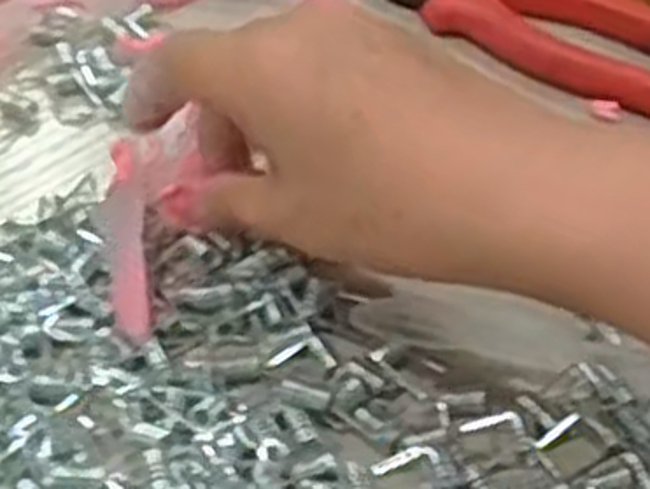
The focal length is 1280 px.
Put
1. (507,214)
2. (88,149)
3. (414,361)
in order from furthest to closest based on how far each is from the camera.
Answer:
1. (88,149)
2. (414,361)
3. (507,214)

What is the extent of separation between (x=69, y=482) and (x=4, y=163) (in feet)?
0.469

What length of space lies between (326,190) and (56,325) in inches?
3.86

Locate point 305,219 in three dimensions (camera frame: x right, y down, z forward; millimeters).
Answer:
(-5, -6, 326)

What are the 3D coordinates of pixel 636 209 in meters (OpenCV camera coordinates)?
(0.069, -0.008, 0.288)

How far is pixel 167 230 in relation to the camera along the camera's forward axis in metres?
0.393

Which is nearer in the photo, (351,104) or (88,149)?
(351,104)

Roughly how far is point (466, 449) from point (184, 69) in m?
0.127

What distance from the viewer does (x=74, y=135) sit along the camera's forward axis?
0.434 m

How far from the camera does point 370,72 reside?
318 millimetres

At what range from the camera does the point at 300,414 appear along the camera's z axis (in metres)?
0.345

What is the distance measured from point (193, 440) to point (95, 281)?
70 mm

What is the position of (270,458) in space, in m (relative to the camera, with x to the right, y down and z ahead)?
(-0.014, 0.056, 0.333)

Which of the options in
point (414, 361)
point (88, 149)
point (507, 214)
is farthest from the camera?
point (88, 149)

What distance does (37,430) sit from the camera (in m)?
0.334

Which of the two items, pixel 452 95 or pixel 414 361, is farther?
pixel 414 361

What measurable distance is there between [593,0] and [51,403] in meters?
0.261

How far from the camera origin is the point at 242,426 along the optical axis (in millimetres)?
340

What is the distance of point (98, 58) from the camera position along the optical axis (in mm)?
461

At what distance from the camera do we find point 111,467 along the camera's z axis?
1.073 ft

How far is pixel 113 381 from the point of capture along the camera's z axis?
0.350 metres

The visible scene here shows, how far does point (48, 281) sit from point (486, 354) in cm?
13.1
